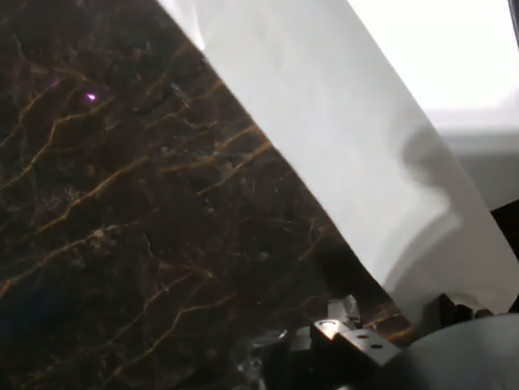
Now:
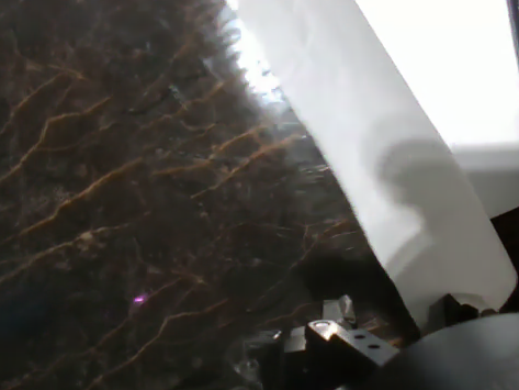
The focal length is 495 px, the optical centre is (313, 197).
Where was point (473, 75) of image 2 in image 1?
[472, 67]
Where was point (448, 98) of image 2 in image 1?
[447, 92]
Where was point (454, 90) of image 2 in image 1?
[453, 83]
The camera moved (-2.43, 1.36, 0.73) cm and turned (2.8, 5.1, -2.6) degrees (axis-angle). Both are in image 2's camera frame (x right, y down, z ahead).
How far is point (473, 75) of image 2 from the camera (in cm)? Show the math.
In image 1: (472, 67)
Lens distortion: small
Corrected for the turn = (472, 67) rotated by (-2.8, -5.1, 2.6) degrees = (428, 101)
Shift in x = 428 - 473 = -45 px
Pixels from centre = 428 - 313 = 115 px
Depth = (focal length * move right - pixels from centre * move ahead) / shift = (495 * (-2.43) - 115 * 0.73) / (-45) = (-1202.85 - 83.95) / (-45) = -1286.8 / (-45) = 28.6 cm
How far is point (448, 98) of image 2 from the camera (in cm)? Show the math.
In image 1: (447, 92)
Lens distortion: small
Corrected for the turn = (447, 92) rotated by (-2.8, -5.1, 2.6) degrees = (404, 124)
Shift in x = 404 - 448 = -44 px
Pixels from centre = 404 - 313 = 91 px
Depth = (focal length * move right - pixels from centre * move ahead) / shift = (495 * (-2.43) - 91 * 0.73) / (-44) = (-1202.85 - 66.43) / (-44) = -1269.28 / (-44) = 28.8 cm
